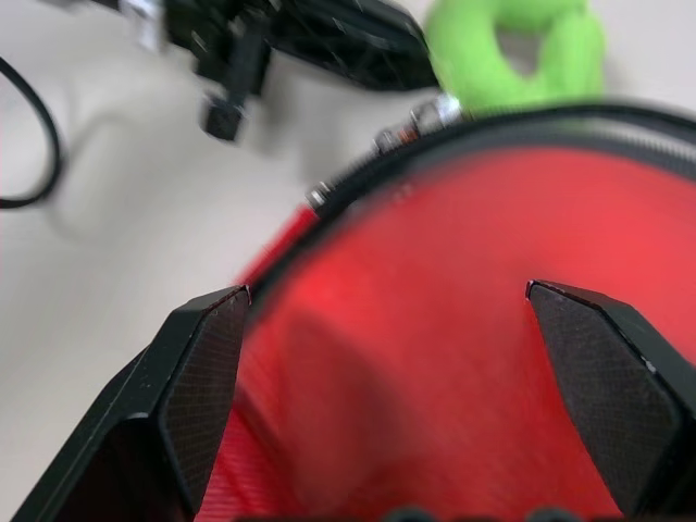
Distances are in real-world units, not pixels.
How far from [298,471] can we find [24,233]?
0.16 m

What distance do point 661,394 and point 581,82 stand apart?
0.13m

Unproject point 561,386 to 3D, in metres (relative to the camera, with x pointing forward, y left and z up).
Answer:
(0.086, -0.044, -0.025)

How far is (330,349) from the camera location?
109 millimetres

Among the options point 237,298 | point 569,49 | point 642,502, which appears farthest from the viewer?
point 569,49

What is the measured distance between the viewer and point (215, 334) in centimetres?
8.0

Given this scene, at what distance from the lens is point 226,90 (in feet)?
0.48

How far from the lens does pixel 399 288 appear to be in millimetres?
114

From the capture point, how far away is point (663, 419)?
6.1 centimetres

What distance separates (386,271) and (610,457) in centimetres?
6.4

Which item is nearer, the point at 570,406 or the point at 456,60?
the point at 570,406

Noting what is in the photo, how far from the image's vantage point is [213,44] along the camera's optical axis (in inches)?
5.98

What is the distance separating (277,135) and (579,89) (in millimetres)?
116

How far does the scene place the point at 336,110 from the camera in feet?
0.61

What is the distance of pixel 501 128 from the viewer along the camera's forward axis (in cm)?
13.2

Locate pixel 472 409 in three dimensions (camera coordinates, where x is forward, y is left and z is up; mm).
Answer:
(92, -28, -32)

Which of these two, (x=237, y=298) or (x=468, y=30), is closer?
(x=237, y=298)

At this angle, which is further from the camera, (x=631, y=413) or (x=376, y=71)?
(x=376, y=71)

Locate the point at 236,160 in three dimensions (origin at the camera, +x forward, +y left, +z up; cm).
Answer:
(17.9, 4.4, 4.2)

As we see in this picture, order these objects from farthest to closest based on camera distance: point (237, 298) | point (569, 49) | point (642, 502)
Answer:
1. point (569, 49)
2. point (237, 298)
3. point (642, 502)

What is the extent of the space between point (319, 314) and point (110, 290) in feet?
0.29

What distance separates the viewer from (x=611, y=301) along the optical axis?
80mm

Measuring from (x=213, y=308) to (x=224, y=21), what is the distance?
0.374ft
